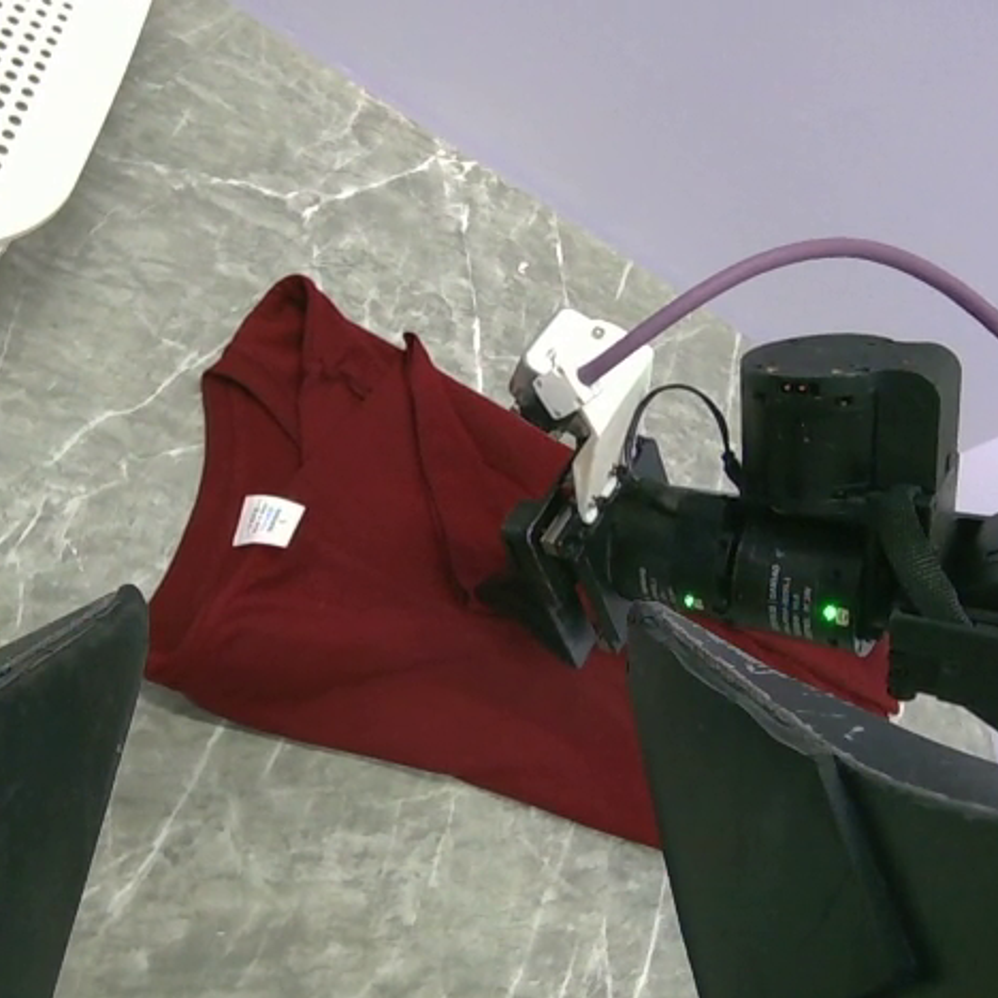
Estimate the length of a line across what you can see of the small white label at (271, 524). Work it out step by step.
Physical size: about 2.8 cm
Opposite edges: (241, 517), (293, 530)
Size in the image = sqrt((293 - 241)^2 + (530 - 517)^2) = 54 px
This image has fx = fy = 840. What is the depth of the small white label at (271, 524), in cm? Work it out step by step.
Depth = focal length * physical size / size in the image = 840 * 2.8 / 54 = 43.6 cm
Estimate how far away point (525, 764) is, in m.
0.476
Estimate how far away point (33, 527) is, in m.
0.381
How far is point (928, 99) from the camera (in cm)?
61.0
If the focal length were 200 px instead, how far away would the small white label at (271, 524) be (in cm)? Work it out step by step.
Depth = focal length * physical size / size in the image = 200 * 2.8 / 54 = 10.4 cm
